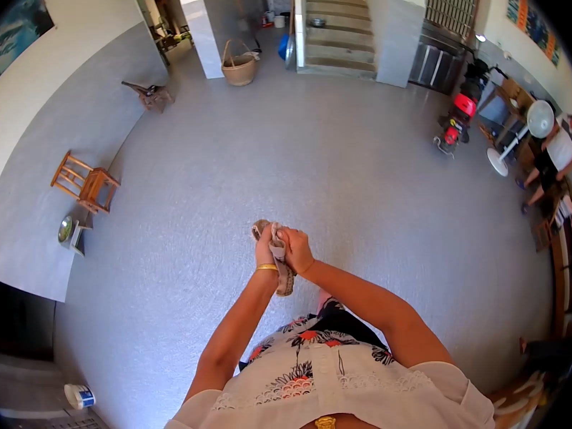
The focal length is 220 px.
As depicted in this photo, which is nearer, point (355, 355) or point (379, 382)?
point (379, 382)

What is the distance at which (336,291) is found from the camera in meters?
0.370

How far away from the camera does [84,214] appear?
1.284 metres

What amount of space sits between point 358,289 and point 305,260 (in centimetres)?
11.8

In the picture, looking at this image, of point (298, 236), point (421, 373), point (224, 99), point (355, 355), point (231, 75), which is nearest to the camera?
point (421, 373)

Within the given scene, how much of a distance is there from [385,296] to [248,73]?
2206 millimetres

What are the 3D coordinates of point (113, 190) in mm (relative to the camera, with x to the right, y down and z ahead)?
(-1497, -218, 1463)

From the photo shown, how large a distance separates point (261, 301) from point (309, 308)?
0.851m

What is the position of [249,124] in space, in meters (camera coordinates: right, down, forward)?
(-0.321, -0.808, 1.820)

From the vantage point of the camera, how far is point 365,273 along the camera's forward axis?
1217 mm

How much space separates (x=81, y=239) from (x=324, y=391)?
83.42 inches

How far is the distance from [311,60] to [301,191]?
1.728 m

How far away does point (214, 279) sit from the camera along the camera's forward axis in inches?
48.10

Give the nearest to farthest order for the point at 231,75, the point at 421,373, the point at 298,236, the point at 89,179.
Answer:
the point at 421,373
the point at 298,236
the point at 89,179
the point at 231,75

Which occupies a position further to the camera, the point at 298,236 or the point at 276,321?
the point at 276,321

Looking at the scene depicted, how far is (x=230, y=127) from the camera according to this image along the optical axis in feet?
5.960

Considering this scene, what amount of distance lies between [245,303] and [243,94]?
216.5 centimetres

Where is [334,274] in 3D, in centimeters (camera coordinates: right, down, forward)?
(8.9, 10.9, 38.5)

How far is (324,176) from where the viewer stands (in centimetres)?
152.7

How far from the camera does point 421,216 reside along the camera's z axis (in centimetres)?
134.5

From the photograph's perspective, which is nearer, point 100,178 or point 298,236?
point 298,236

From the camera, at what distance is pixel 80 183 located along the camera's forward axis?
1194 millimetres

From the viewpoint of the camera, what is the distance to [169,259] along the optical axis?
128.6 centimetres
